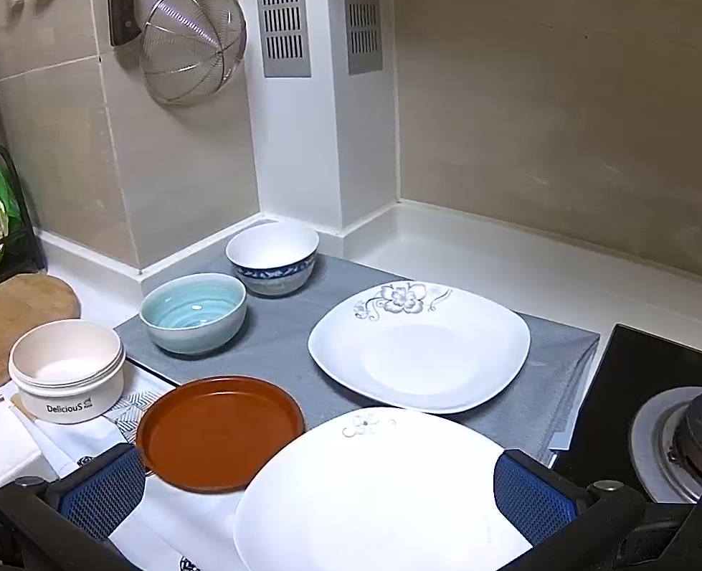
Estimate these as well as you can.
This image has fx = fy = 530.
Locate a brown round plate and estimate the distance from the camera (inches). <219, 432>, 18.2 inches
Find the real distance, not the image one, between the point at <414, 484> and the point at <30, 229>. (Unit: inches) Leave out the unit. 28.0
